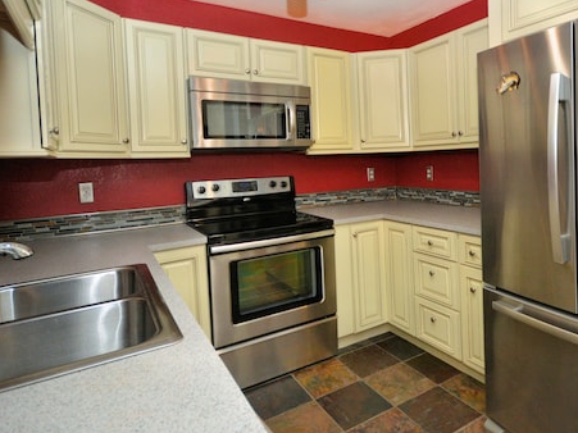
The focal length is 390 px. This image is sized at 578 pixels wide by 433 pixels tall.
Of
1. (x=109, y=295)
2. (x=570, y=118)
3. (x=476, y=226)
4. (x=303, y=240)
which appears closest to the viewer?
(x=570, y=118)

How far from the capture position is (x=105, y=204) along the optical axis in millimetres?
2454

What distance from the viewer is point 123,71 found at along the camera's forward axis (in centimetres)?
212

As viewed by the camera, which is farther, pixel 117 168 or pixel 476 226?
pixel 117 168

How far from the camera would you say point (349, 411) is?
196 cm

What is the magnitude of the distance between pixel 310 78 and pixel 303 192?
0.85 meters

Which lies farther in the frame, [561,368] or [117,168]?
[117,168]

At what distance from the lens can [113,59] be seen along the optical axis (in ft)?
6.81

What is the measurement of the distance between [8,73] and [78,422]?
53.8 inches

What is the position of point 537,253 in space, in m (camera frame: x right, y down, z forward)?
(0.92, 0.14, 1.34)

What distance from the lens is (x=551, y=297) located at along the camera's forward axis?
1315mm

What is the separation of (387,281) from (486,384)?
3.25ft

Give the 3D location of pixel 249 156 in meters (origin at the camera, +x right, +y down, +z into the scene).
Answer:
(-0.27, -0.42, 2.78)

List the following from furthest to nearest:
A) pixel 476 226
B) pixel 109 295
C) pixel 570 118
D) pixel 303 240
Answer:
pixel 303 240
pixel 476 226
pixel 109 295
pixel 570 118

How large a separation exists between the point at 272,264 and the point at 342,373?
0.77 m

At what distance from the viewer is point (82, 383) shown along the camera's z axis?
2.53ft

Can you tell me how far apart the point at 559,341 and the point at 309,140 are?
1769 millimetres

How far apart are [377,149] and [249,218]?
105 centimetres

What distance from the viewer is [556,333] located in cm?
130

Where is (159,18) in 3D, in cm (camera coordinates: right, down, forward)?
(-78, -122, 245)

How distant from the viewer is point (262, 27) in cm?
272

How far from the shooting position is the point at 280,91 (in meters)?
2.45

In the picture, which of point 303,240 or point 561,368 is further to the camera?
point 303,240
